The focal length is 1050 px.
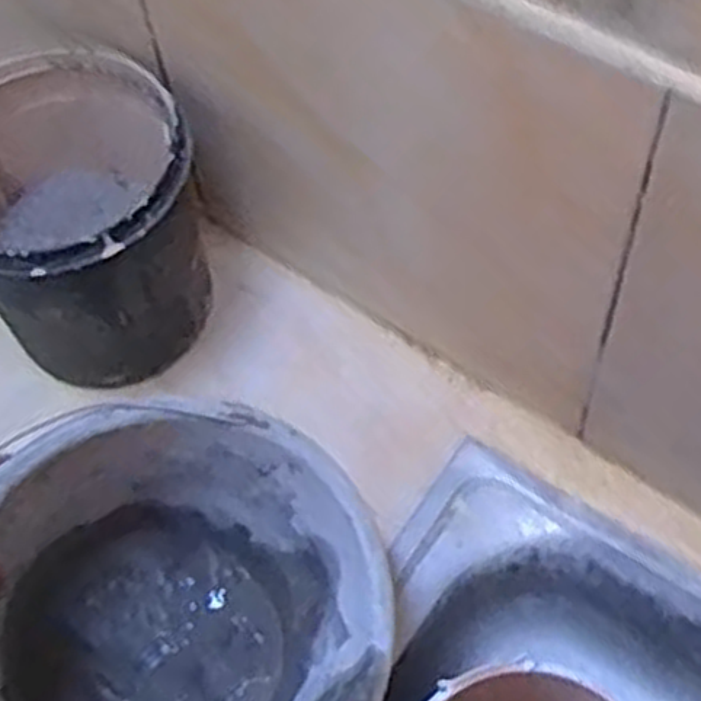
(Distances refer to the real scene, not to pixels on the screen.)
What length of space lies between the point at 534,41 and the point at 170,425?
31.6cm

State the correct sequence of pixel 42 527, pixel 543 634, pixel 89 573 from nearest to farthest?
pixel 42 527 → pixel 89 573 → pixel 543 634

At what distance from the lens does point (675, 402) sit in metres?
0.738

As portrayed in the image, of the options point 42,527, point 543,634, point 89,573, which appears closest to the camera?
point 42,527

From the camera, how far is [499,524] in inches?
31.30

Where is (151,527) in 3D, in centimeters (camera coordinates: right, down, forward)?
(-13.8, 12.2, 76.2)

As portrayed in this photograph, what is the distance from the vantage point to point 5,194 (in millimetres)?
868

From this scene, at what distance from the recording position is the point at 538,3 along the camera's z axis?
52.1 centimetres

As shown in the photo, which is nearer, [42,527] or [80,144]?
[42,527]

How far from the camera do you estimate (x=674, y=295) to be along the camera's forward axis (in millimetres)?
652

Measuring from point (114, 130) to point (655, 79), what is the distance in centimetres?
50.4

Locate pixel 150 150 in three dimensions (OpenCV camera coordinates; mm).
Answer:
(-169, -170, 897)

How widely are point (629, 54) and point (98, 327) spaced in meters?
0.450

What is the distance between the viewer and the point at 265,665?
0.736m

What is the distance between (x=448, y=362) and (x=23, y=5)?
573mm

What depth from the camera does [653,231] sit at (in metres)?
0.593

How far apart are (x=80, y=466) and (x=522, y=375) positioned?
34.0 centimetres

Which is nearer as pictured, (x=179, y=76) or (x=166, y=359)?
(x=179, y=76)

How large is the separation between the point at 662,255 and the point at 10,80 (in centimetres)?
49.1

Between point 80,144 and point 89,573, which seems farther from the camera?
point 80,144

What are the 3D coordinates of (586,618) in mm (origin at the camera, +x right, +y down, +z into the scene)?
(187, 211, 839)

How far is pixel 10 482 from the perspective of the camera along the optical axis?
61.7cm

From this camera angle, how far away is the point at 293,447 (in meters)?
0.658
